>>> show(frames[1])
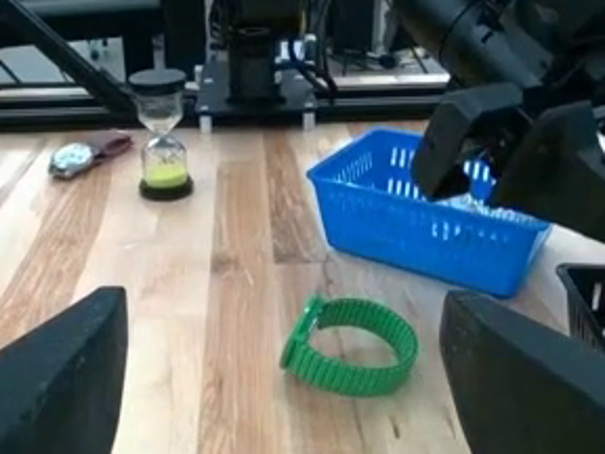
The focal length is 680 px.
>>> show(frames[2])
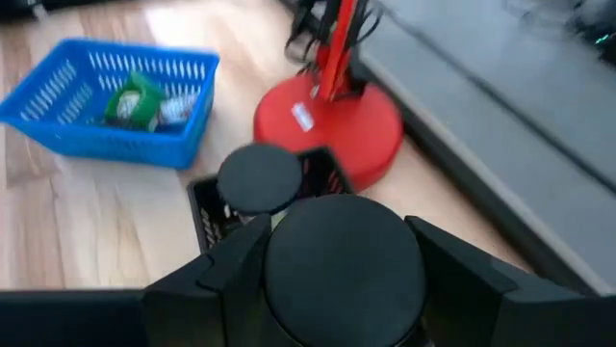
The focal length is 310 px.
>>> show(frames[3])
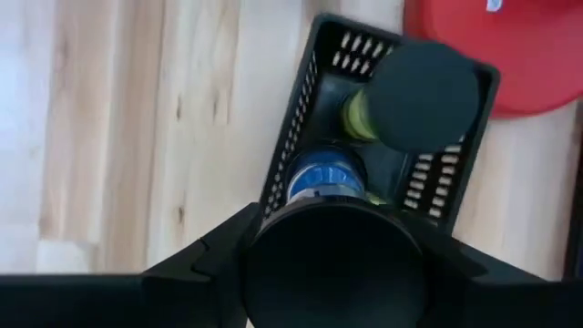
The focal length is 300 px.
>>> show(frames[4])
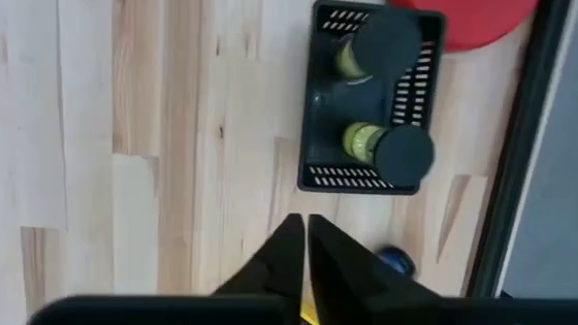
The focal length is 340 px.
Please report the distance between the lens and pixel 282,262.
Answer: 2.8 inches
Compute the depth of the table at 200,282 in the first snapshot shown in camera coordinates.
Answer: 17.5 inches
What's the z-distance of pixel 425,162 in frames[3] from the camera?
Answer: 7.9 inches
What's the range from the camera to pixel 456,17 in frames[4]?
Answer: 12.2 inches
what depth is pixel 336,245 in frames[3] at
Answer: 2.7 inches
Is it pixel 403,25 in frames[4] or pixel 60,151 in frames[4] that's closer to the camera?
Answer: pixel 403,25 in frames[4]
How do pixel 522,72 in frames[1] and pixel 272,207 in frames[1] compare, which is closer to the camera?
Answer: pixel 522,72 in frames[1]
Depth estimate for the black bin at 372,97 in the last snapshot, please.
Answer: 13.4 inches
